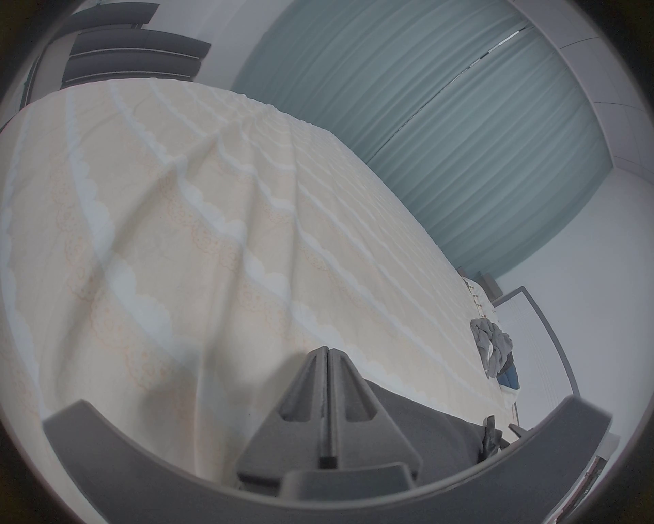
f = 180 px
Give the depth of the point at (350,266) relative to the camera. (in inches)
Around 8 in.
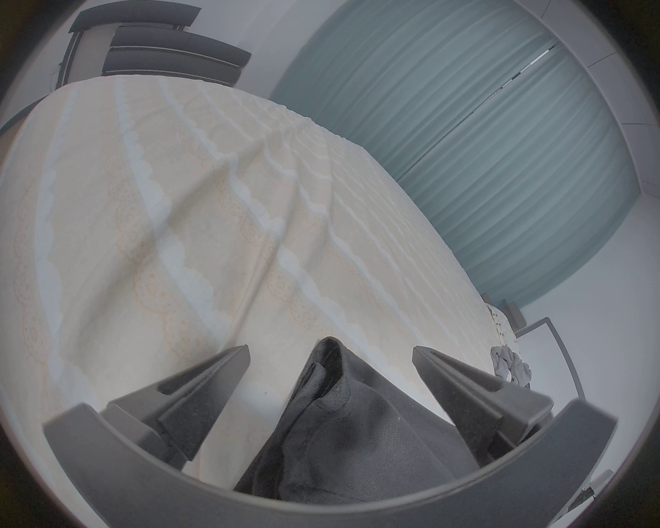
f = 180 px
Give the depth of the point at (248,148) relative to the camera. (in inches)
Around 7 in.
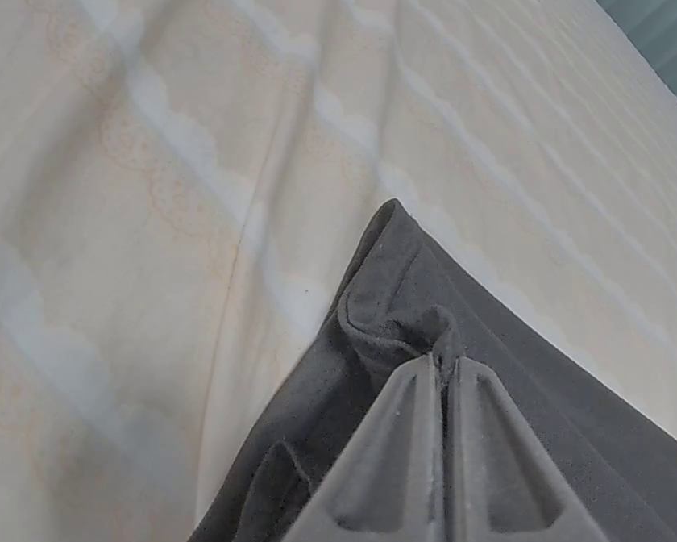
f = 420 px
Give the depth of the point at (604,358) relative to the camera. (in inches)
Around 9 in.
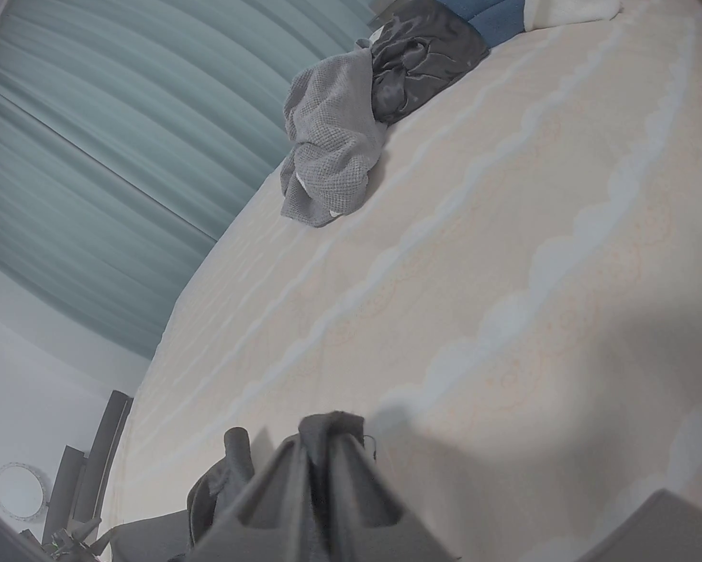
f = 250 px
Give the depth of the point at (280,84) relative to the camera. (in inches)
Around 41 in.
